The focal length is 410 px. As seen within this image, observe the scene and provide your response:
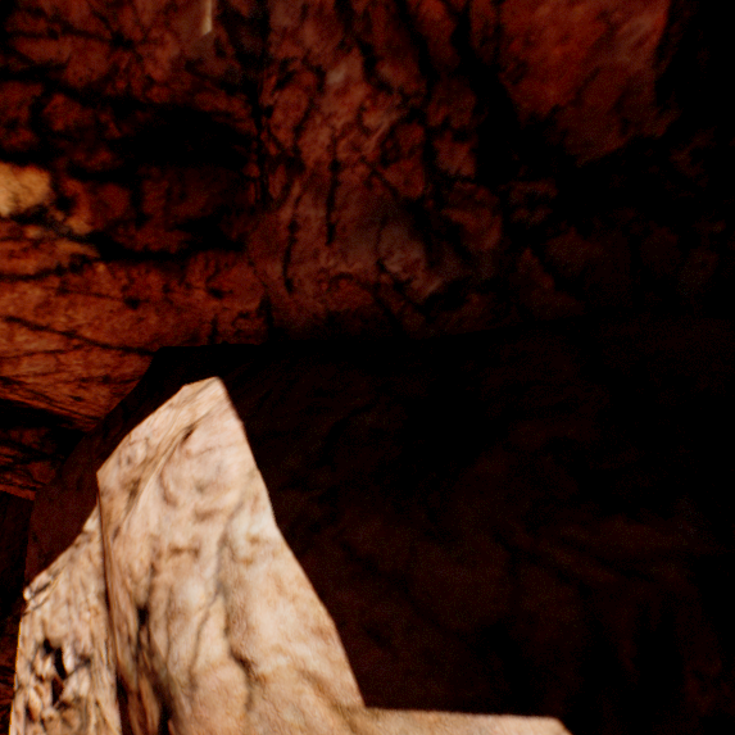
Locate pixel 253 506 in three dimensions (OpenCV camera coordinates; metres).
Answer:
(-1.11, 1.36, 3.99)

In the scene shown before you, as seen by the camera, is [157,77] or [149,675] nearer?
[149,675]

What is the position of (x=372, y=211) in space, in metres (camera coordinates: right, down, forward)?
(0.06, -1.73, 4.62)

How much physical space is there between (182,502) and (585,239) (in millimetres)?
5243

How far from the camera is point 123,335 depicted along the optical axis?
19.8ft

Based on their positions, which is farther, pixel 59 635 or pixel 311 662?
pixel 59 635

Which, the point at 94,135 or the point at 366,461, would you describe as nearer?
the point at 366,461

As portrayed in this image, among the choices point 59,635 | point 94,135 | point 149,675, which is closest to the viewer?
point 149,675

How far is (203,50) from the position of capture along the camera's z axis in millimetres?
4339

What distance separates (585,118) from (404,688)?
527 cm

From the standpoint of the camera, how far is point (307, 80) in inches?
166

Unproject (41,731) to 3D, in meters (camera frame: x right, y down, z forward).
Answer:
(-4.57, 5.13, 5.74)

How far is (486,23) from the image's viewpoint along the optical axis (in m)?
3.68

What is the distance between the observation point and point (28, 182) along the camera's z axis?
471 cm

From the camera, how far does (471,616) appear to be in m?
2.83

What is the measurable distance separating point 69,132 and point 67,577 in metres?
6.46

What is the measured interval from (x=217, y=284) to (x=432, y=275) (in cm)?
289

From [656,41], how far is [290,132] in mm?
3387

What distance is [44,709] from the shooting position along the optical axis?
584 centimetres

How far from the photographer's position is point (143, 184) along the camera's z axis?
5.25m

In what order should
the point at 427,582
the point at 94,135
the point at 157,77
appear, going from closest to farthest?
1. the point at 427,582
2. the point at 157,77
3. the point at 94,135

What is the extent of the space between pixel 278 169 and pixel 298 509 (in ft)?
12.0

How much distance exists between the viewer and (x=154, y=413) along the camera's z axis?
244 inches
